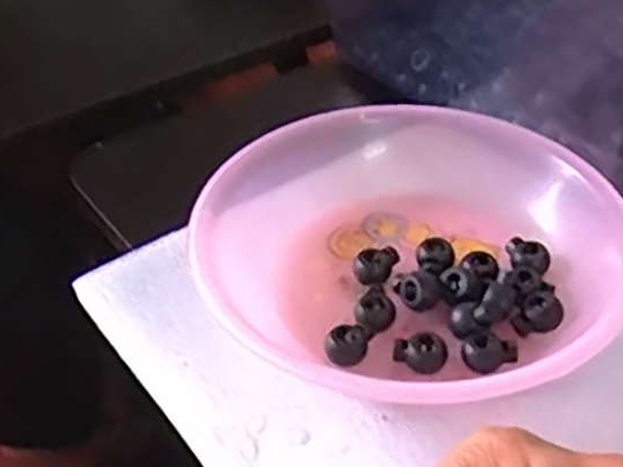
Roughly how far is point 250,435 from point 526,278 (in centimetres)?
14.0

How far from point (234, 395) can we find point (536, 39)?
0.930ft

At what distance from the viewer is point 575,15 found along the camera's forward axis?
520 mm

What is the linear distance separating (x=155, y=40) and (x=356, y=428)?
1.826 feet

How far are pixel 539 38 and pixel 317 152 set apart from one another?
0.528ft

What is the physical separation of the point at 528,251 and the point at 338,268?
0.291ft

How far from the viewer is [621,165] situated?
0.424 metres

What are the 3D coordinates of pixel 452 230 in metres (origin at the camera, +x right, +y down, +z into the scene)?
(0.070, -0.001, 0.435)

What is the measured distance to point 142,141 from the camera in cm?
54.7

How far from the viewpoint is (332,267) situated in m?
0.413

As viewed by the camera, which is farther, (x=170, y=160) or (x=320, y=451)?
(x=170, y=160)

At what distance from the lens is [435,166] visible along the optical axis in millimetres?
444

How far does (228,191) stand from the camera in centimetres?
41.7

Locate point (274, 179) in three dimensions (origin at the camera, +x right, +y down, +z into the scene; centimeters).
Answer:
(-1.9, -2.7, 43.6)

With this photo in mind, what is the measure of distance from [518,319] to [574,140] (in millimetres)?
124

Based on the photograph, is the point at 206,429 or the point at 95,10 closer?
the point at 206,429

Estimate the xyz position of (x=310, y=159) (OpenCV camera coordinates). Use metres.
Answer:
(0.000, -0.038, 0.446)

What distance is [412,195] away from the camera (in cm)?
44.4

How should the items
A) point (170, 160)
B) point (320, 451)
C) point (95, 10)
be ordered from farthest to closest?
point (95, 10), point (170, 160), point (320, 451)

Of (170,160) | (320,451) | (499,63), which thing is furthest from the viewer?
(170,160)

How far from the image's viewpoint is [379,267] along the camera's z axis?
0.400 meters

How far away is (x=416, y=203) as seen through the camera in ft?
1.450

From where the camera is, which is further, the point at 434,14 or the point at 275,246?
the point at 434,14
